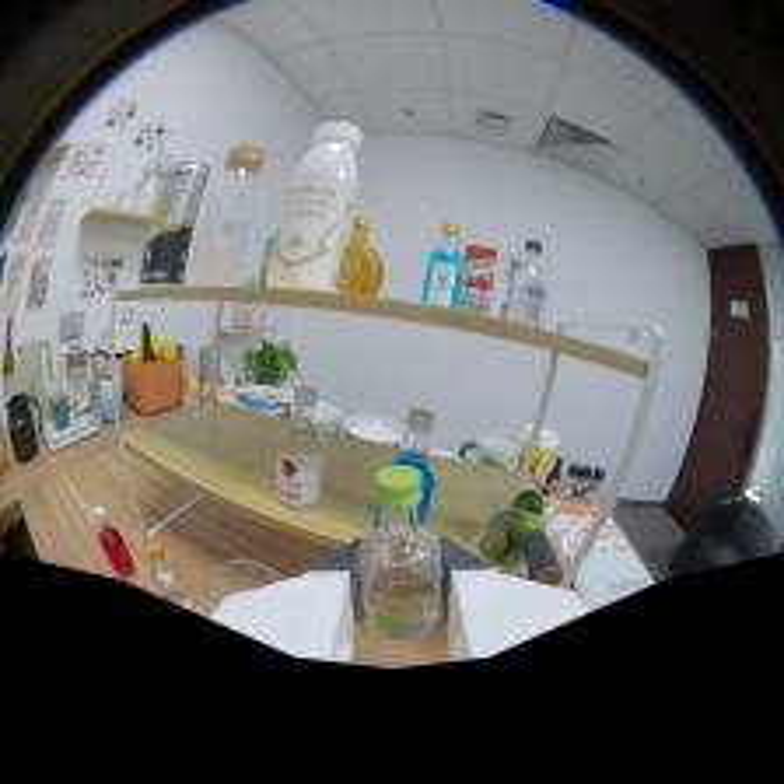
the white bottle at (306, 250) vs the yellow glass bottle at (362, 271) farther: yellow glass bottle
